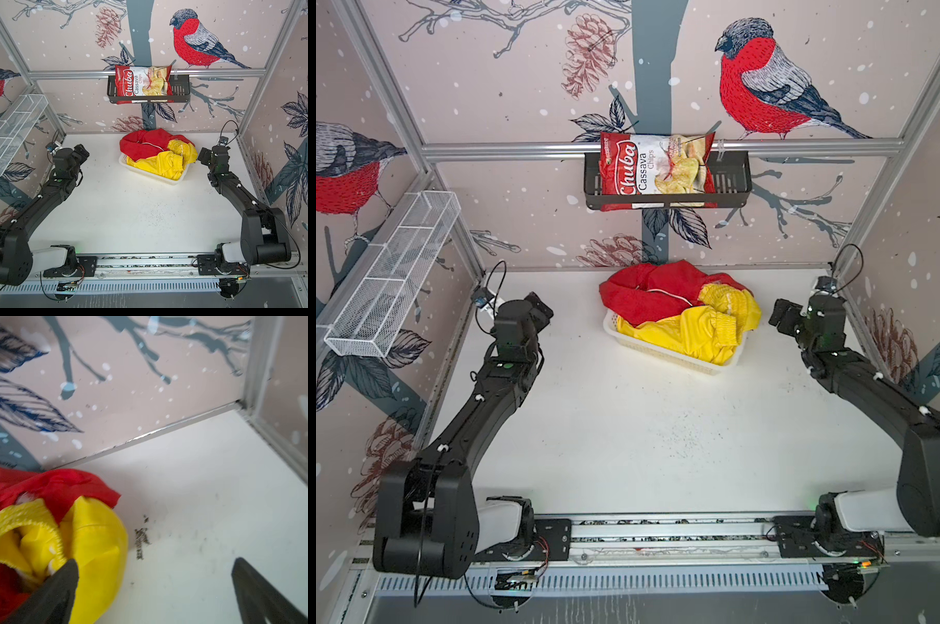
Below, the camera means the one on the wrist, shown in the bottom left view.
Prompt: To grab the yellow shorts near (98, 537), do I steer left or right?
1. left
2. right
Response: 1

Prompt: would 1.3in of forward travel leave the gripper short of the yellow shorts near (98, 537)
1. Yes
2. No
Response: 1

